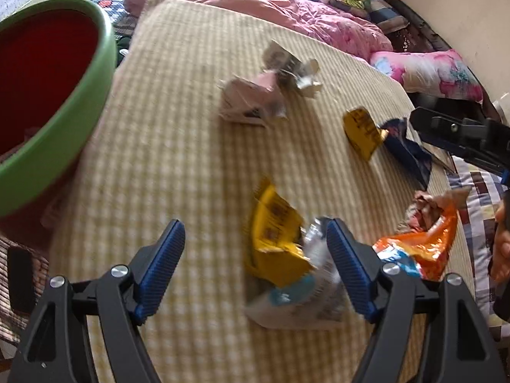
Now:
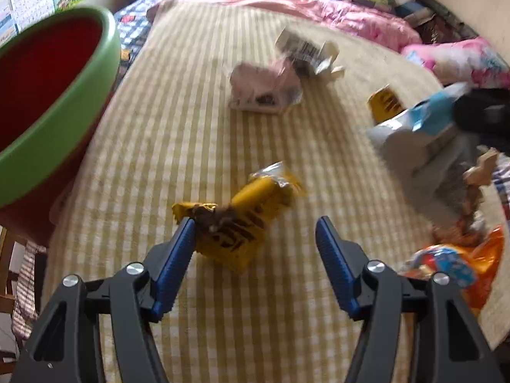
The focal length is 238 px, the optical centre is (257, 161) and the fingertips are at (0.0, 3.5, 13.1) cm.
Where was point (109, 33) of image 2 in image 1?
[106, 36]
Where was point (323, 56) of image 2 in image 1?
[305, 71]
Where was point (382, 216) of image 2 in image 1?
[351, 221]
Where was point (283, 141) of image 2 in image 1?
[266, 152]
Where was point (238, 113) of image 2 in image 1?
[226, 123]
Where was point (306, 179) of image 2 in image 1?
[287, 188]
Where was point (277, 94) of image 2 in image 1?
[263, 107]
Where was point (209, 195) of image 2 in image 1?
[204, 203]
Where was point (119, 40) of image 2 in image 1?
[114, 43]
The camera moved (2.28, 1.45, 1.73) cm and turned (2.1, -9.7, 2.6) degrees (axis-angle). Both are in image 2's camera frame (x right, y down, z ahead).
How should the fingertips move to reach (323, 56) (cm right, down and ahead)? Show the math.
Same point in image 1: (305, 71)
Lens distortion: too large to triangulate
Estimated depth ≈ 21.4 cm
Right of the camera ≈ 6.6 cm
Down from the camera ≈ -10.4 cm
From the fingertips = (right, down, depth) − fingertips = (6.6, -10.4, 21.4) − (0.0, 3.5, 13.1) = (6.6, -13.9, 8.3) cm
Would closing now pinch that exact spot? no
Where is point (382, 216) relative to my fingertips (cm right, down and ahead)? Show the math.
Same point in image 1: (351, 221)
Lens distortion: too large to triangulate
Estimated depth ≈ 16.7 cm
Right of the camera ≈ 10.0 cm
Down from the camera ≈ 4.4 cm
From the fingertips = (right, down, depth) − fingertips = (10.0, 4.4, 16.7) − (0.0, 3.5, 13.1) = (10.0, 0.9, 3.6) cm
Would closing now pinch that exact spot? no
